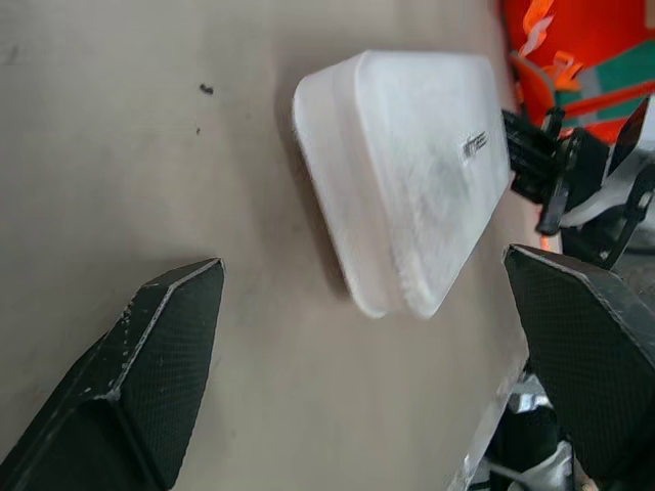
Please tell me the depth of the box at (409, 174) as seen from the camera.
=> 12.2 centimetres
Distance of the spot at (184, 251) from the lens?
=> 10.0 centimetres
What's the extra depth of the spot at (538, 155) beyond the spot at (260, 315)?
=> 14.8 centimetres
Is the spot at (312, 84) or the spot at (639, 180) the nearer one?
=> the spot at (312, 84)
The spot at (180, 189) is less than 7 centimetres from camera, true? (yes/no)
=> no
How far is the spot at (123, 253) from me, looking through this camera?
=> 8.9 centimetres
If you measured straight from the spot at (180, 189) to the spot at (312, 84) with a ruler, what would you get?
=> 4.7 centimetres
